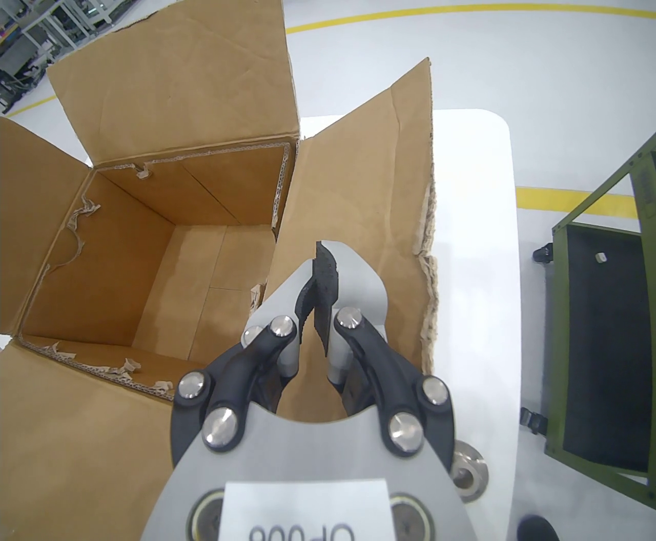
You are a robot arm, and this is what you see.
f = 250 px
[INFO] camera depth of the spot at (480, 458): 228 mm
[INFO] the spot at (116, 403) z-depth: 176 mm
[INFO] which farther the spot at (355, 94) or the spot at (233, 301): The spot at (355, 94)
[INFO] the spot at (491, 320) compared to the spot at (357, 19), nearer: The spot at (491, 320)
